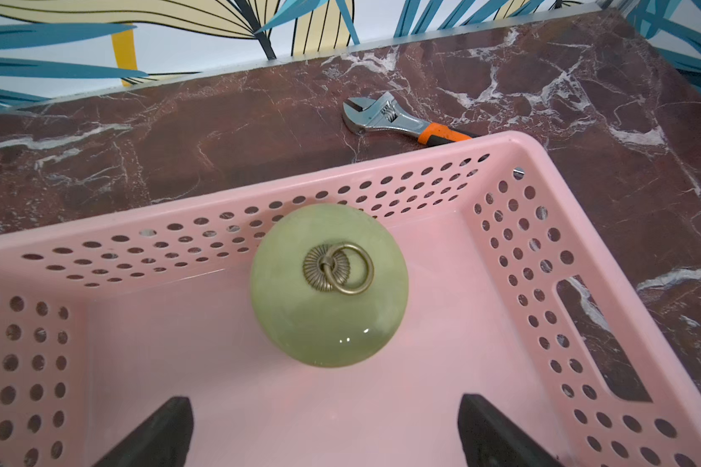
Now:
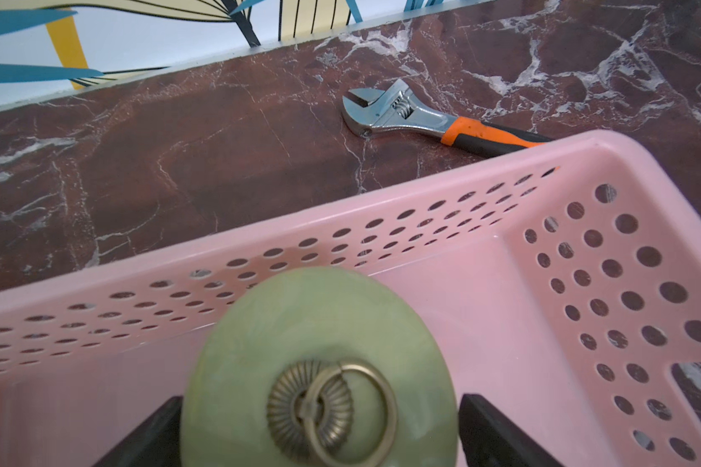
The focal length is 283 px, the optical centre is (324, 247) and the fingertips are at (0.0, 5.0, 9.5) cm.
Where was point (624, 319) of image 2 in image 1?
[531, 258]
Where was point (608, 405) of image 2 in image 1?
[525, 325]
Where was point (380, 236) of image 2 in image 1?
[369, 198]
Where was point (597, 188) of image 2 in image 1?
[514, 170]
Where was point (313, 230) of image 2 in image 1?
[325, 185]
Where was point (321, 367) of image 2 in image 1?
[331, 246]
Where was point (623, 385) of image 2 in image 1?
[532, 306]
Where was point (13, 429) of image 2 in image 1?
[95, 332]
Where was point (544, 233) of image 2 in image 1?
[485, 205]
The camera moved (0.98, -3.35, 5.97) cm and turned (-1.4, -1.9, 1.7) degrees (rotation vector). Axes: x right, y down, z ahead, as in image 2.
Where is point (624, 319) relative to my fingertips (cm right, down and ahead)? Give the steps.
Match in image 1: (531, 258)
Lens distortion: small
Without the rotation = (531, 258) rotated by (1.4, 1.9, -1.7) degrees = (546, 245)
Shift in x = 546 - 624 = -78 px
Pixels from centre = 546 - 324 = 222 px
Depth = (focal length × move right - pixels from centre × move ahead) / shift = (283 × 0.98 - 222 × 5.97) / (-78) = (277.34 - 1325.34) / (-78) = -1048 / (-78) = 13.4 cm
Right of the camera ≈ 14.3 cm
Down from the camera ≈ 3.3 cm
Offset = (right, down, depth) - fingertips = (14.3, 3.3, 13.4) - (0.0, 5.0, 9.5) = (14.3, -1.7, 3.9) cm
Would the fingertips close on that exact spot? no
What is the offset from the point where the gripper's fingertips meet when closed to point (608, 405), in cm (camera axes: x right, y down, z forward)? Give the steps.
Match in image 1: (525, 325)
Lens distortion: small
Without the rotation = (525, 325) rotated by (1.4, 1.9, -1.7) degrees = (540, 313)
Shift in y = 313 - 405 = -92 px
Pixels from centre = 313 - 247 = 66 px
Depth = (focal length × move down - pixels from centre × move ahead) / shift = (283 × (-3.35) - 66 × 5.97) / (-92) = (-948.05 - 394.02) / (-92) = -1342.07 / (-92) = 14.6 cm
Right of the camera ≈ 14.7 cm
Down from the camera ≈ 7.7 cm
Offset = (right, down, depth) - fingertips = (14.7, 7.7, 14.6) - (0.0, 5.0, 9.5) = (14.7, 2.7, 5.1) cm
Would the fingertips close on that exact spot? no
